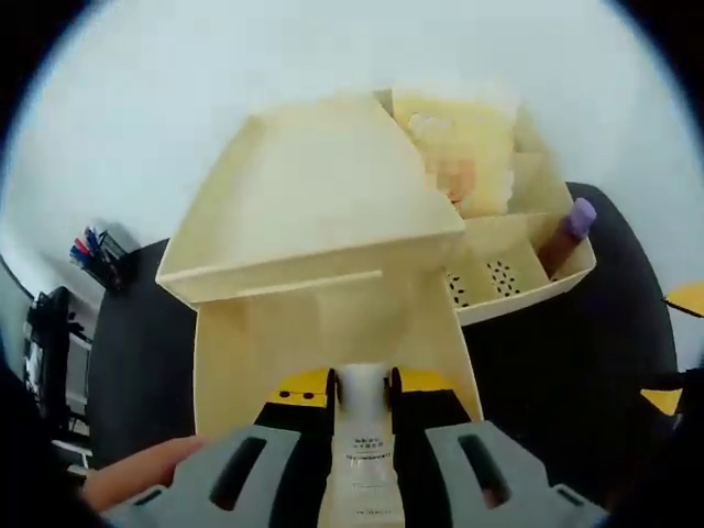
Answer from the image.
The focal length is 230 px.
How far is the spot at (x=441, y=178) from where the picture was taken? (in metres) 0.193
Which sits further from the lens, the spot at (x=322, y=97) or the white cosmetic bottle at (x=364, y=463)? spot at (x=322, y=97)
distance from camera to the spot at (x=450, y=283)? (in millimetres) 225
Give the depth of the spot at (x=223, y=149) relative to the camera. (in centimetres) 14.7
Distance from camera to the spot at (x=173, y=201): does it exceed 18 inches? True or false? false
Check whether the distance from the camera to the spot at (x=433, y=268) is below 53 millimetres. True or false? false
